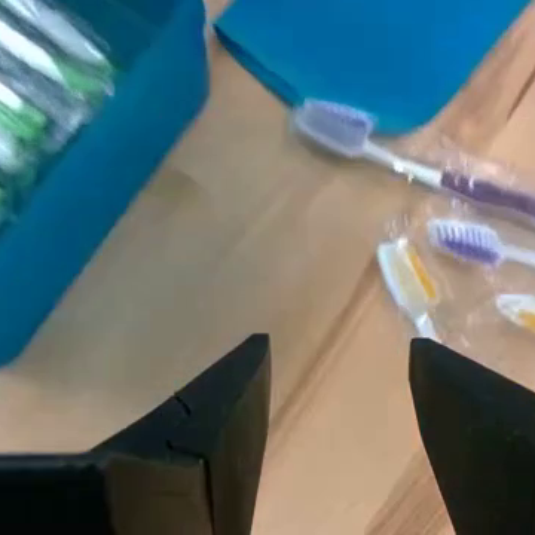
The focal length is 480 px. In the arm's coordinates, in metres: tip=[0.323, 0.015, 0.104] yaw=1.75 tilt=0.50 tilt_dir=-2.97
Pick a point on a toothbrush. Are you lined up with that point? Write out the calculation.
Toothbrush: at (330, 124)
Going straight down, the gripper lands at: (322, 351)
Gap right in the picture ~ 0.003 m
Gap up in the picture ~ 0.091 m
Picture right, in the arm's axes = (cos(yaw), sin(yaw)) = (cos(1.75), sin(1.75)) = (-0.178, 0.984)
Picture up, in the arm's axes = (-sin(yaw), cos(yaw)) = (-0.984, -0.178)
Move = gap right * picture right + gap up * picture up = 0.003 * (-0.178, 0.984) + 0.091 * (-0.984, -0.178) = (-0.090, -0.013) m
Target = tip + move = (0.323, 0.015) + (-0.090, -0.013) = (0.233, 0.002) m
Length of the move = sqrt((-0.090)**2 + (-0.013)**2) = 0.091 m
Lined up (within 0.02 m)? 0.091 >= 0.02, so no
